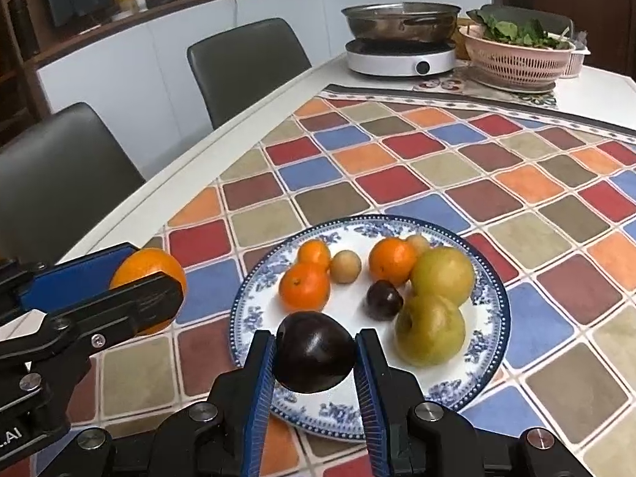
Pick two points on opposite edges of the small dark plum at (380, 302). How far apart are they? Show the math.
Actual size: about 2.9 cm
Endpoints: (368, 315), (395, 288)
Size in pixels = sqrt((395 - 368)^2 + (315 - 288)^2) = 38 px
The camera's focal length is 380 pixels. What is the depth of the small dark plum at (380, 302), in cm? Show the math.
Depth = focal length * actual size / size in pixels = 380 * 2.9 / 38 = 29.0 cm
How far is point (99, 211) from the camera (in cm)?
75.7
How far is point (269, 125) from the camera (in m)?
0.62
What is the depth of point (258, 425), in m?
0.08
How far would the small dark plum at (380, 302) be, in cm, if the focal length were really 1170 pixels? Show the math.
Depth = focal length * actual size / size in pixels = 1170 * 2.9 / 38 = 89.3 cm
